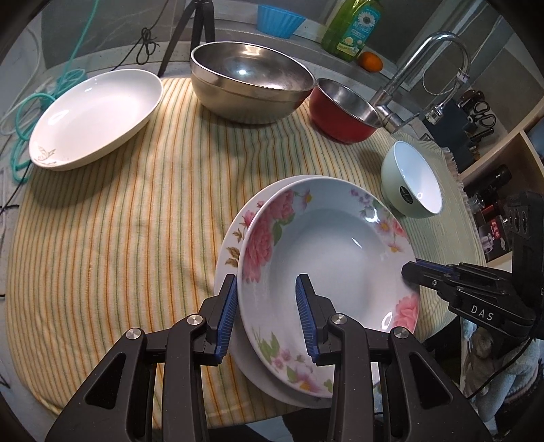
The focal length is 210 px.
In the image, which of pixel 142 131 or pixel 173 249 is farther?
pixel 142 131

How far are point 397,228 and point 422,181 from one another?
0.464 feet

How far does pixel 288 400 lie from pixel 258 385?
0.026 meters

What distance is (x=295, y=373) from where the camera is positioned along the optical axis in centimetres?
10.8

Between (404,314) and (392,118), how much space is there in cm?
37.8

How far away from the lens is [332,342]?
0.225ft

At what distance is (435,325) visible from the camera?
20.9 centimetres

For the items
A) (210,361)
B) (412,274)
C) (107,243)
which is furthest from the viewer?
(412,274)

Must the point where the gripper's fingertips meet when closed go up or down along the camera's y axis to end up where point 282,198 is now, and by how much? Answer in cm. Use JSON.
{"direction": "up", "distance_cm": 5.5}

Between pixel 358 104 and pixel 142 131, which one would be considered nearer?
pixel 142 131

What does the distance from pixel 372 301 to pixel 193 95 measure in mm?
320

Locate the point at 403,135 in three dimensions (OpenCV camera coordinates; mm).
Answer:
(313, -210, 380)

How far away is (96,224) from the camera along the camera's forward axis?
133 millimetres

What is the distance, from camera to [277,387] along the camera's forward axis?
10.6cm

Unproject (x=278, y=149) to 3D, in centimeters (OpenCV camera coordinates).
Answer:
(1.1, -8.4, 22.1)

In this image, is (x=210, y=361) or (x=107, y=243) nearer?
(x=210, y=361)

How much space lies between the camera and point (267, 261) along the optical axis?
0.466 ft

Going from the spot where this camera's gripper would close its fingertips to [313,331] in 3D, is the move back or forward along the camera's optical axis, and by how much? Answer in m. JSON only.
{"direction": "back", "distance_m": 0.057}

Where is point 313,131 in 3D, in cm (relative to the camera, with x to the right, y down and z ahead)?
(6.1, -12.9, 25.9)

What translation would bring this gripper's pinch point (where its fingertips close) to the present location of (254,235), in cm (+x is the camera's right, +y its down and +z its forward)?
(-0.9, -2.9, 0.1)

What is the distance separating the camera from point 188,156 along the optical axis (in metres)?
0.182

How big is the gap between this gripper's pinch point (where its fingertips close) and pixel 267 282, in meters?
0.010

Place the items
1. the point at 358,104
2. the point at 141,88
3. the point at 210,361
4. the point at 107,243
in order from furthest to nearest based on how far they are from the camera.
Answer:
the point at 358,104 > the point at 141,88 > the point at 107,243 > the point at 210,361

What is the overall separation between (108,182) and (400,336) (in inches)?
9.20

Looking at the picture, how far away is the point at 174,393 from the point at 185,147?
7.89 inches

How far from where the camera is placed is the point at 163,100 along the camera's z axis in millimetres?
207

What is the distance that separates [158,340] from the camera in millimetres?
65
